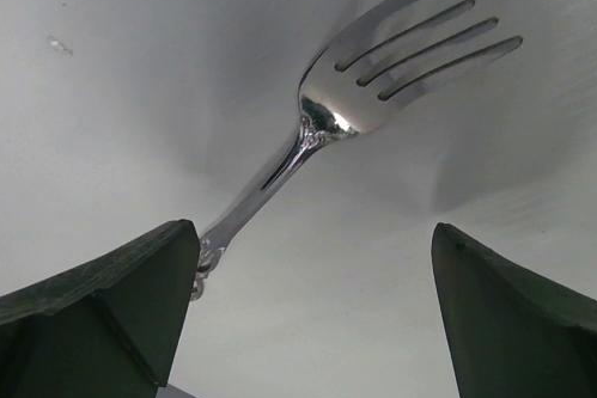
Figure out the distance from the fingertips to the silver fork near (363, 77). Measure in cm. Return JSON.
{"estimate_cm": 5.2}
